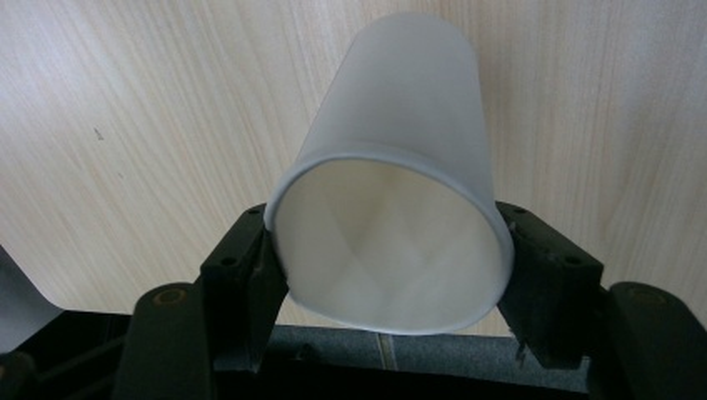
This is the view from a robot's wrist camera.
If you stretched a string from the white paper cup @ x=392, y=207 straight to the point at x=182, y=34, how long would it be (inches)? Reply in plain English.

The direct distance between the white paper cup @ x=392, y=207 and the point at x=182, y=34 works out to 7 in.

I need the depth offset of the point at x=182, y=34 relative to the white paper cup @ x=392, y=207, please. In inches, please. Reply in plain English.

Compared with the white paper cup @ x=392, y=207, the point at x=182, y=34 is farther from the lens by 3 in.

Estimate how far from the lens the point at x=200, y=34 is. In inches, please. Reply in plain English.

The point at x=200, y=34 is at a depth of 8 in.

